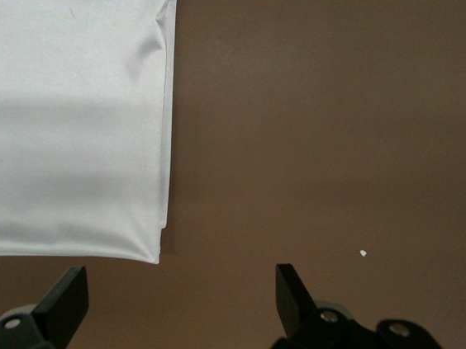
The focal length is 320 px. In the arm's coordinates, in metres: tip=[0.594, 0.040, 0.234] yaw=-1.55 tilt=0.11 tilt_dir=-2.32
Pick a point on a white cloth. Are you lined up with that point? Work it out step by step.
White cloth: at (55, 41)
Where the gripper would land: (178, 164)
Gap right in the picture ~ -0.132 m
Gap up in the picture ~ 0.145 m
Picture right, in the arm's axes = (cos(yaw), sin(yaw)) = (cos(-1.55), sin(-1.55)) = (0.021, -1.000)
Picture up, in the arm's axes = (-sin(yaw), cos(yaw)) = (1.000, 0.021)
Move = gap right * picture right + gap up * picture up = -0.132 * (0.021, -1.000) + 0.145 * (1.000, 0.021) = (0.142, 0.135) m
Goal = tip + move = (0.594, 0.040) + (0.142, 0.135) = (0.736, 0.175) m
Distance to move = sqrt(0.142**2 + 0.135**2) = 0.196 m
Lined up (within 0.02 m)? 0.196 >= 0.02, so no
